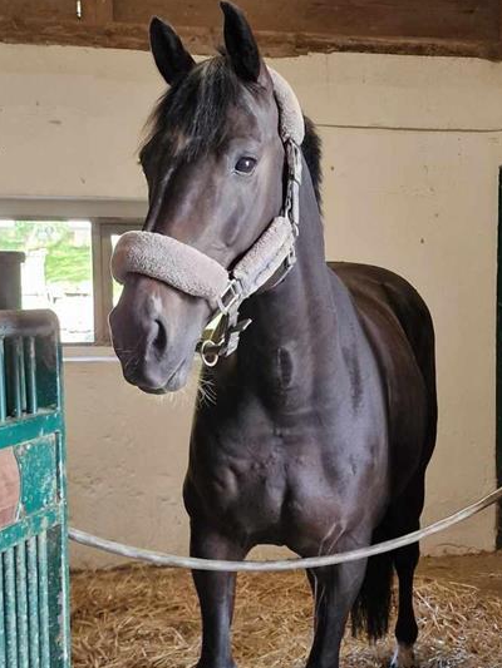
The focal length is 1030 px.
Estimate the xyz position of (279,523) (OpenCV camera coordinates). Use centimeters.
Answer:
(6, 38, 206)

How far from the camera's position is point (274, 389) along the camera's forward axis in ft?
6.48

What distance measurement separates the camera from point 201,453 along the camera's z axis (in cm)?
208

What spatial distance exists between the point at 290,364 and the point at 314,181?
0.40 meters

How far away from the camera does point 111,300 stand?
4.57 m

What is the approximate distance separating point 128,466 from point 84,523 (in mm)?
317

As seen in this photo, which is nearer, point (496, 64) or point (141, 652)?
point (141, 652)

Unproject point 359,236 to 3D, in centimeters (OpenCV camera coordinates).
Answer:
(49, -43, 468)

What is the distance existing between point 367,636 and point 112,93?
2.57 meters

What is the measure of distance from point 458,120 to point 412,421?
2373 millimetres

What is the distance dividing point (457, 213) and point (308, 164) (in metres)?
2.75

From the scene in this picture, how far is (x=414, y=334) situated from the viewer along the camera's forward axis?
3.26m

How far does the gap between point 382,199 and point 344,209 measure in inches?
6.9

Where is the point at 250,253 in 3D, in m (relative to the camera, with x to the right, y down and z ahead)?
(0.00, -0.13, 1.73)

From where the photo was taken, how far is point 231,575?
2.11 meters

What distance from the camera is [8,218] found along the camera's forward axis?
14.9ft

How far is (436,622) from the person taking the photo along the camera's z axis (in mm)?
3595

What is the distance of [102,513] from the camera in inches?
176

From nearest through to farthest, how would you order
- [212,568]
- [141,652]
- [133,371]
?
[133,371], [212,568], [141,652]

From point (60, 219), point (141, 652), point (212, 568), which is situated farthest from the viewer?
point (60, 219)

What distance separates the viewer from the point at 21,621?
4.91 ft

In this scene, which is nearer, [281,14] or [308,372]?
[308,372]

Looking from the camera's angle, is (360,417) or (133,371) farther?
(360,417)
